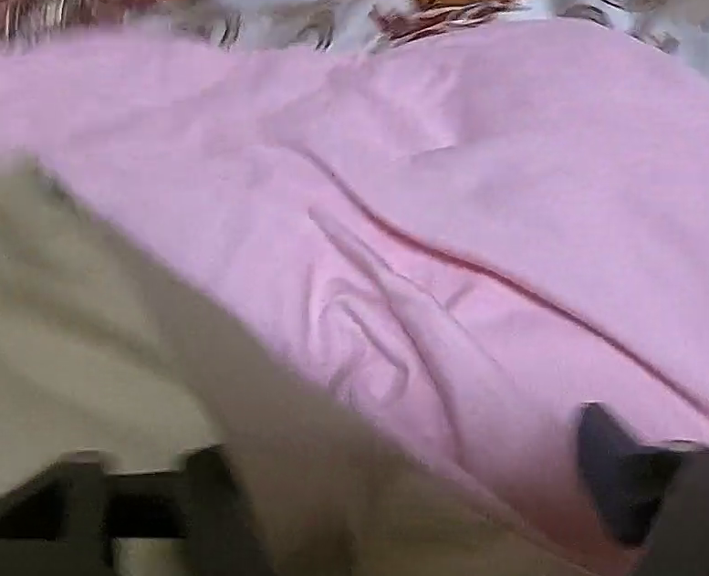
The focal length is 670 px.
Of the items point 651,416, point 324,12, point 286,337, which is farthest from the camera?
point 324,12

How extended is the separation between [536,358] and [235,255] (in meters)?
0.12

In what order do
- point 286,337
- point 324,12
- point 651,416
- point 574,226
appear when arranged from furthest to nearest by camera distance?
point 324,12, point 286,337, point 574,226, point 651,416

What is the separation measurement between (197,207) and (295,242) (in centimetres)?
4.8

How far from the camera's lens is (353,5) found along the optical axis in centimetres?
39.0

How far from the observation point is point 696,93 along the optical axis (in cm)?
21.8

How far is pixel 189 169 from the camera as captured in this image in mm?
294

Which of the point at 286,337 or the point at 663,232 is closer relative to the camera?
the point at 663,232

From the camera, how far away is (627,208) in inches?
8.07

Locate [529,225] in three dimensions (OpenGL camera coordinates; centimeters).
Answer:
(5.8, 2.0, -21.7)

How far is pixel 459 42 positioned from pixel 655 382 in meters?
0.20

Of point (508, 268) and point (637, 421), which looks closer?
point (637, 421)

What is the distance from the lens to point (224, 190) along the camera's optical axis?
0.28 metres

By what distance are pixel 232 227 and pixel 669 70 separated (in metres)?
0.18

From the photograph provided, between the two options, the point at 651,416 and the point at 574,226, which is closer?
the point at 651,416

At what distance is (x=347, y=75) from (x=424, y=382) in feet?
0.59

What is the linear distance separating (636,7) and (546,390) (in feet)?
0.64

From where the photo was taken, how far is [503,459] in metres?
0.18

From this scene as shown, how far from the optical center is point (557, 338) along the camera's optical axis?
19.9cm

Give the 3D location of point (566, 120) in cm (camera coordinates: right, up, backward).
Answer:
(7.7, 6.2, -23.6)

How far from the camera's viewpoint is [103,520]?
0.07 m

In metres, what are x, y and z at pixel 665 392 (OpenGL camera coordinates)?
(0.089, -0.031, -0.180)

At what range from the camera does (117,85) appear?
370 millimetres
